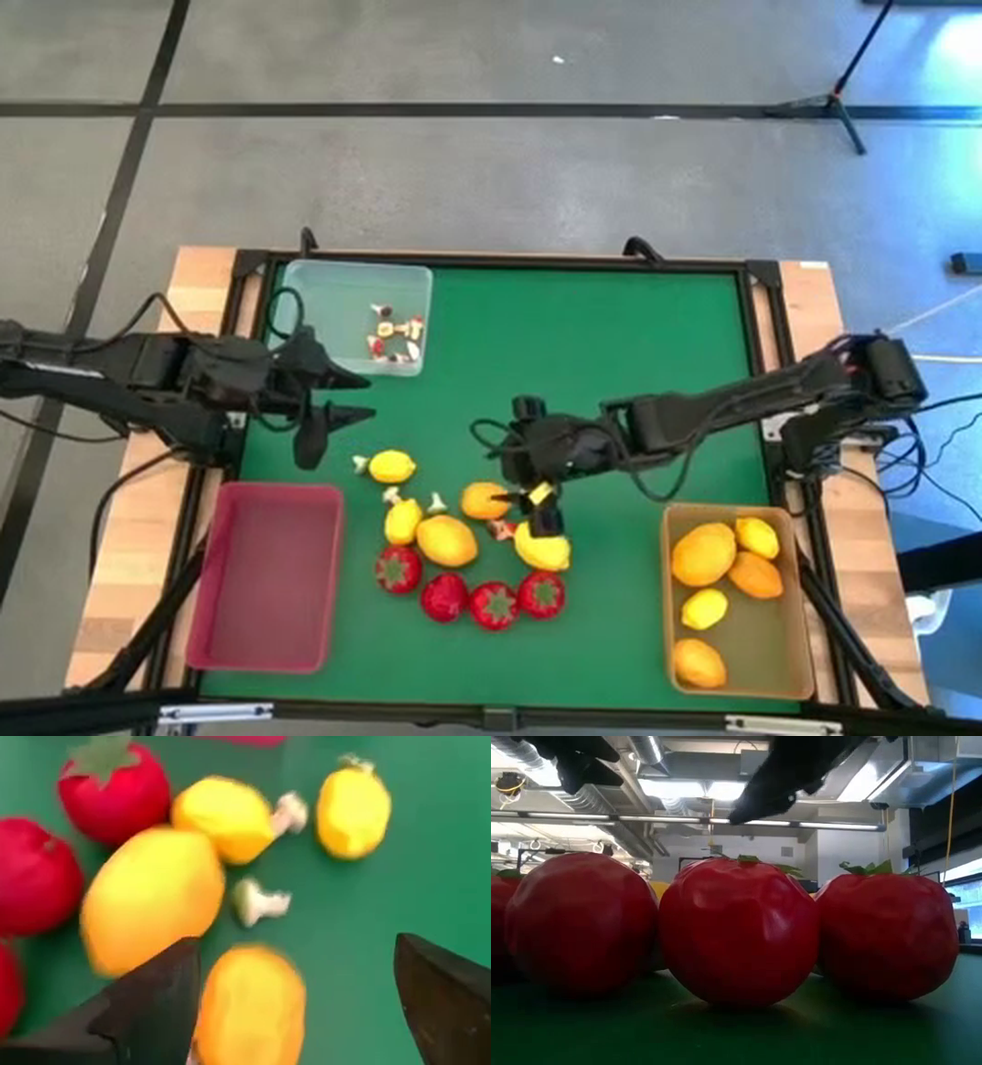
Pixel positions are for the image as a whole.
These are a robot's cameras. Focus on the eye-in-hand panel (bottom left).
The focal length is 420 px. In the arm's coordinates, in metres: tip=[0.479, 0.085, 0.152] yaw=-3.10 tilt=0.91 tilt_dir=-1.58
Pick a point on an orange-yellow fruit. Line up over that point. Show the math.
Orange-yellow fruit: pixel (251, 1022)
Going straight down, the gripper lands at: (260, 1042)
Error right in the image: about -0.005 m
Error up in the image: about 0.008 m
Image right, in the arm's axes = (cos(yaw), sin(yaw)) = (cos(-3.10), sin(-3.10)) = (-0.999, -0.042)
Image up, in the arm's axes = (-sin(yaw), cos(yaw)) = (0.042, -0.999)
Move = error right * image right + error up * image up = -0.005 * (-0.999, -0.042) + 0.008 * (0.042, -0.999) = (0.005, -0.008) m
Goal = tip + move = (0.479, 0.085) + (0.005, -0.008) = (0.484, 0.077) m
Length of the move = sqrt(0.005^2 + (-0.008)^2) = 0.009 m
Lined up already (within 0.02 m)? 0.009 < 0.02, so yes
